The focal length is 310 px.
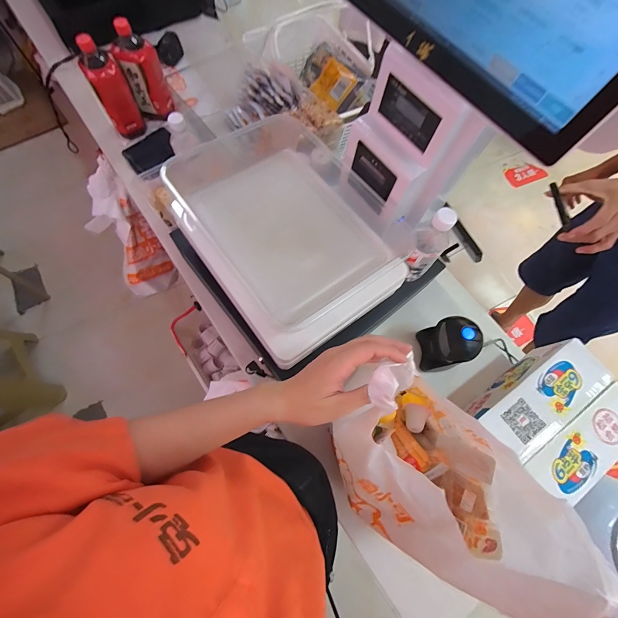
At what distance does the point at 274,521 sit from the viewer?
0.338 meters

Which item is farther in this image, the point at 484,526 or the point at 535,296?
the point at 535,296

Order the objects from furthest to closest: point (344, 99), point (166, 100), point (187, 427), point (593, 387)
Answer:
point (344, 99), point (166, 100), point (593, 387), point (187, 427)

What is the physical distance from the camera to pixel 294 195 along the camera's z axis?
23.03 inches

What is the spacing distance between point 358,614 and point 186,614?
130.1cm

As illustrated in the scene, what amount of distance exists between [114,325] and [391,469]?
1.404m

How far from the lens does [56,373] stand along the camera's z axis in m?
1.295

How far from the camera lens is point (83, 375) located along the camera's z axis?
130.9cm

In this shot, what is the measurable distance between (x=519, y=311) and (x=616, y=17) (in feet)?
4.105

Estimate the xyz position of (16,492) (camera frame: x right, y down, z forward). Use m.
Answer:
(-0.176, 0.110, 0.185)

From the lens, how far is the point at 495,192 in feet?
5.702

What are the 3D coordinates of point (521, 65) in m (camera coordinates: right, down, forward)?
(0.197, -0.226, 0.285)

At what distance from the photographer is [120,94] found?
2.310 feet

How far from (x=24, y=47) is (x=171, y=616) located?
7.395 feet

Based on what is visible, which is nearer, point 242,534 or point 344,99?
point 242,534

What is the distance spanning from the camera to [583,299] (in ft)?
3.014

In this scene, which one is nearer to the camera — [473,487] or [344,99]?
[473,487]

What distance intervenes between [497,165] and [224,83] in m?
1.571

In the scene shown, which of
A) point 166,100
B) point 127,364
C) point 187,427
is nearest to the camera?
point 187,427

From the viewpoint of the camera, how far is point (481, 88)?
12.80 inches

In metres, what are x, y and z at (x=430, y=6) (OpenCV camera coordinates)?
(0.124, -0.310, 0.315)

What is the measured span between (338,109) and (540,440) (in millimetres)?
935

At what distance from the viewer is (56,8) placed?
0.730 m
